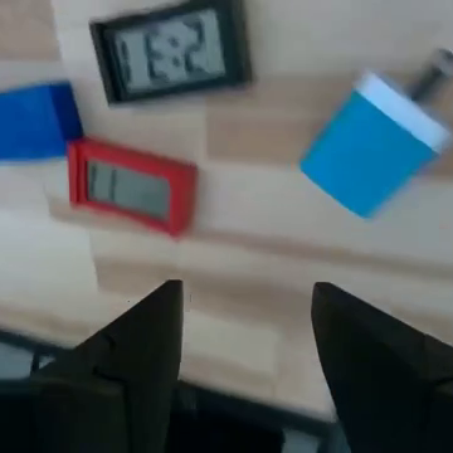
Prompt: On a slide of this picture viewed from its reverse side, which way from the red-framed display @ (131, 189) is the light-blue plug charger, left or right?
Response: left

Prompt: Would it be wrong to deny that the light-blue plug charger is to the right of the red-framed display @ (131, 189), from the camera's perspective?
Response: yes

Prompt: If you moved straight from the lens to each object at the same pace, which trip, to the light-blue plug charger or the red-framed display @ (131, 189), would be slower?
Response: the red-framed display

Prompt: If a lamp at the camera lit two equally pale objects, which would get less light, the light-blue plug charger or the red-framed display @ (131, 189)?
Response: the red-framed display

